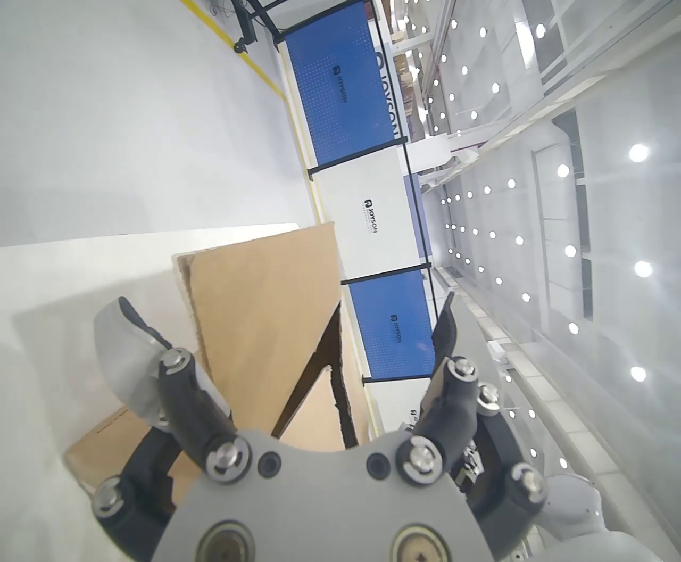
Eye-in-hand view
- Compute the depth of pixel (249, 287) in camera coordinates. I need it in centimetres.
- 13.4 centimetres
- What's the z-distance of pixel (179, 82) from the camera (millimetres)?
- 1227 millimetres
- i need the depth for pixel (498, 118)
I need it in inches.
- 181.5 inches
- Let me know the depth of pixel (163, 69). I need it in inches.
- 44.6 inches
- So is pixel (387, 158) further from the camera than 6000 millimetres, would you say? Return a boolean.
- false
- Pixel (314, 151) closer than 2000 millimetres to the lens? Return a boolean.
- false
